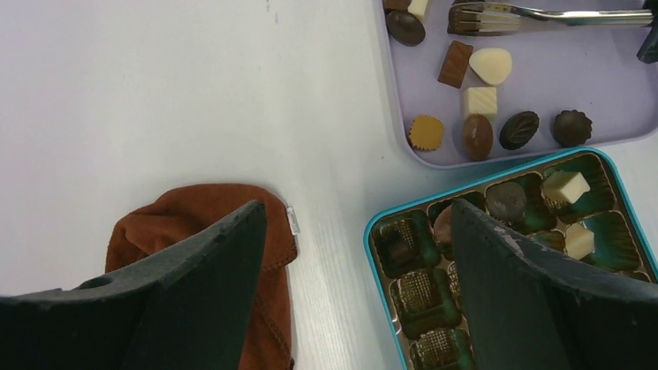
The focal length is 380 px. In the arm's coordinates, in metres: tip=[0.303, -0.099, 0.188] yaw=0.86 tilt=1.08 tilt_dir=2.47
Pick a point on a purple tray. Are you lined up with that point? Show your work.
Purple tray: pixel (578, 71)
Where the gripper would land if lowered straight down: (373, 218)
Offset right in the picture: about 0.176 m
Offset up in the picture: about 0.124 m
Picture right, in the arm's axes = (cos(yaw), sin(yaw)) = (cos(0.86), sin(0.86)) = (0.652, 0.758)
Picture up, in the arm's axes = (-sin(yaw), cos(yaw)) = (-0.758, 0.652)
Move = offset right * picture right + offset up * picture up = 0.176 * (0.652, 0.758) + 0.124 * (-0.758, 0.652) = (0.021, 0.214) m
New position = tip + move = (0.303, -0.099) + (0.021, 0.214) = (0.324, 0.115) m
Distance to move = sqrt(0.021^2 + 0.214^2) = 0.215 m
Lined up (within 0.02 m)? 0.215 >= 0.02, so no
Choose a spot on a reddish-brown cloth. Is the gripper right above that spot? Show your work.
Reddish-brown cloth: pixel (191, 207)
Where the gripper would land if lowered straight down: (373, 218)
Offset right in the picture: about -0.154 m
Offset up in the picture: about 0.012 m
Picture right, in the arm's axes = (cos(yaw), sin(yaw)) = (cos(0.86), sin(0.86)) = (0.652, 0.758)
Picture up, in the arm's axes = (-sin(yaw), cos(yaw)) = (-0.758, 0.652)
Move = offset right * picture right + offset up * picture up = -0.154 * (0.652, 0.758) + 0.012 * (-0.758, 0.652) = (-0.110, -0.109) m
New position = tip + move = (0.303, -0.099) + (-0.110, -0.109) = (0.193, -0.208) m
Distance to move = sqrt((-0.110)^2 + (-0.109)^2) = 0.155 m
Lined up (within 0.02 m)? 0.155 >= 0.02, so no
